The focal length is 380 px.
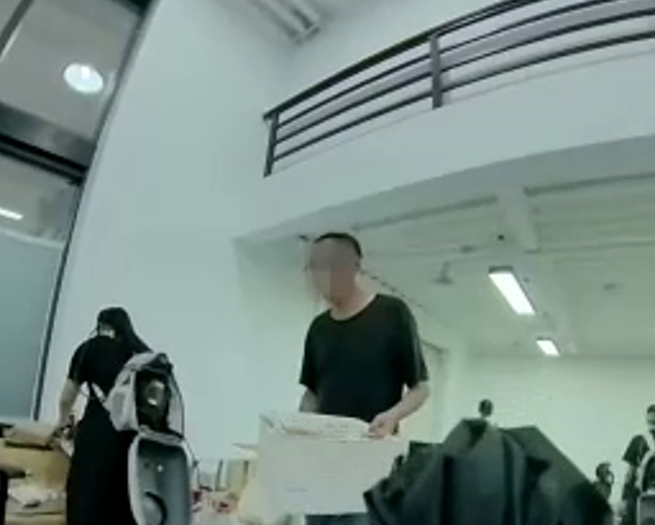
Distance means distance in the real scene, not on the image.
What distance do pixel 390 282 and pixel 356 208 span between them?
2.096m

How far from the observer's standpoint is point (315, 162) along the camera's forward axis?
107.28 inches

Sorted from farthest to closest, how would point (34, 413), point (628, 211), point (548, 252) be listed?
point (548, 252), point (628, 211), point (34, 413)

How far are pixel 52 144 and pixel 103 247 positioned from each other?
82.8cm

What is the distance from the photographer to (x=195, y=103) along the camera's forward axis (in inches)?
118.72

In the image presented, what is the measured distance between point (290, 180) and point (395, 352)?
5.822ft

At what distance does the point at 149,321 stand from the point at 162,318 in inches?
3.95

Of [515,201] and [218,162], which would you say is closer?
[515,201]

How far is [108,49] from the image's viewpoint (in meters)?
2.806

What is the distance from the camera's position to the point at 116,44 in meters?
2.867

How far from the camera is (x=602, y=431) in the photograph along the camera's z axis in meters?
4.656

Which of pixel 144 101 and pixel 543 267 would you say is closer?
pixel 144 101

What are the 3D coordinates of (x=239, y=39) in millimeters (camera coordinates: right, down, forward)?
(-762, -2111, 3480)

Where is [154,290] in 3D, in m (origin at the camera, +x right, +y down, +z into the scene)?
(-1.183, 0.161, 2.503)

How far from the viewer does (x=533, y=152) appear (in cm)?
181.6

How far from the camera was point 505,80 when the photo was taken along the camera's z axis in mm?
2241

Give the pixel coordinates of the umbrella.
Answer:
(497,508)

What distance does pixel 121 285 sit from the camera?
2338 millimetres
